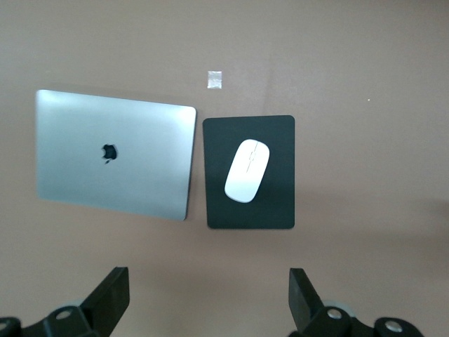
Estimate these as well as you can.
Are the gripper and the mouse aligned to within 45mm? Write 1 for yes and 0 for no.
Answer:
0
In the direction the gripper is pointing, how far off is the mouse? I need it in millimeters. A rough figure will do.
Answer:
~329mm.
